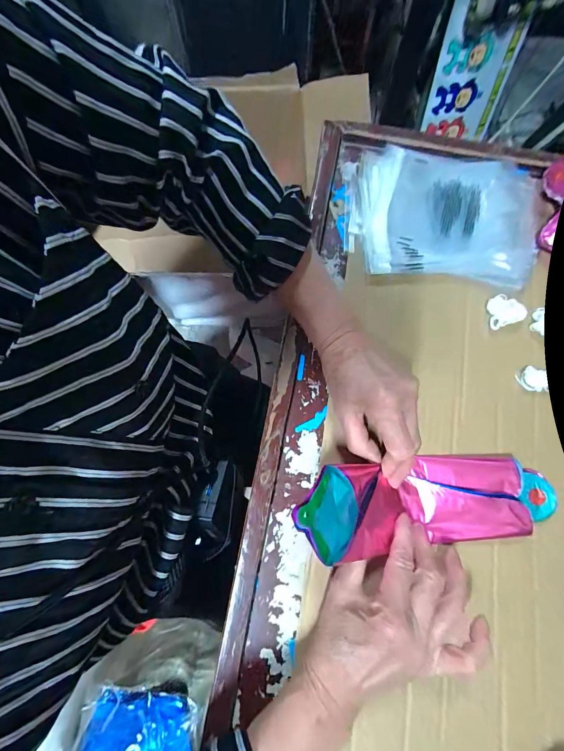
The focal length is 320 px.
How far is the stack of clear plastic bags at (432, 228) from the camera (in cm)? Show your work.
Opposite edges: (348, 219), (536, 218)
Real size: about 22.3 cm
Size in the image = sqrt((536 - 348)^2 + (219 - 218)^2) = 188 px
Distance from the camera = focal length * real size / size in the image = 320 * 22.3 / 188 = 38.0 cm
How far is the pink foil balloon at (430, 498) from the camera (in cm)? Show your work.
Opposite edges: (294, 524), (551, 484)
Real size: about 24.1 cm
Size in the image = sqrt((551 - 294)^2 + (524 - 484)^2) = 260 px
Distance from the camera = focal length * real size / size in the image = 320 * 24.1 / 260 = 29.7 cm
